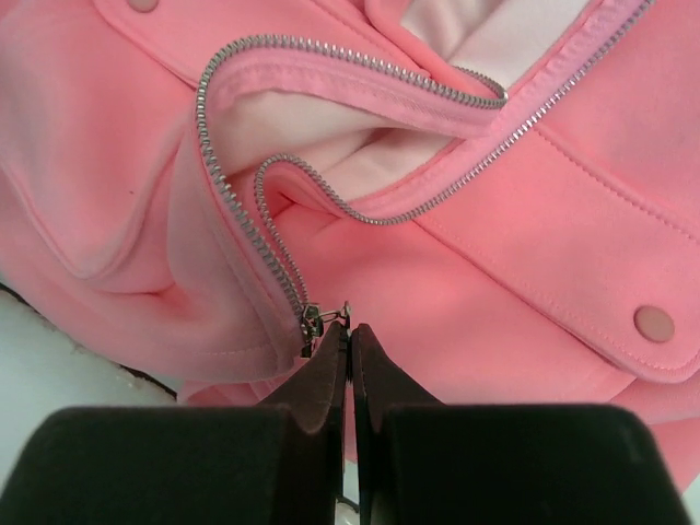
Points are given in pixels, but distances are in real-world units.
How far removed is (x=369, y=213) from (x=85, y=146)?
0.145m

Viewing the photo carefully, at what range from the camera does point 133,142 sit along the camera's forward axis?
219mm

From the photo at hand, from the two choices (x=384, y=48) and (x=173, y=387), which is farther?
(x=173, y=387)

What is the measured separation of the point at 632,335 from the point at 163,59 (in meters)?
0.261

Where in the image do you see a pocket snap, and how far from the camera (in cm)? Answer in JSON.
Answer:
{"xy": [655, 322], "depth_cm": 19.0}

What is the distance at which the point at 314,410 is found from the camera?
76 millimetres

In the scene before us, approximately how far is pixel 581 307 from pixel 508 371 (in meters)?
0.045

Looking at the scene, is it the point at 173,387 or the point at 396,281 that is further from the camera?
the point at 173,387

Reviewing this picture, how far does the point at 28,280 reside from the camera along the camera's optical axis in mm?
225

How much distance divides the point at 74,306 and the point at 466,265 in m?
0.197

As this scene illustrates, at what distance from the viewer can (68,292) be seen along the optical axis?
0.218 metres

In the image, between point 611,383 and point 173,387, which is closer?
point 611,383

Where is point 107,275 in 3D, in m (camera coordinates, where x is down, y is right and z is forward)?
(0.006, -0.113, 0.202)

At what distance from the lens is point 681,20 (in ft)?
0.580

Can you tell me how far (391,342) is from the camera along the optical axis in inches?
7.69

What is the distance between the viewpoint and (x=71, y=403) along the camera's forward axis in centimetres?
24.1

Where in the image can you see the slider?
(312, 322)

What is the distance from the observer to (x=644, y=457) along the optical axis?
1.27 inches

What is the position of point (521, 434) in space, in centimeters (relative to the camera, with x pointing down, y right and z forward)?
(1.3, 1.3, 3.3)
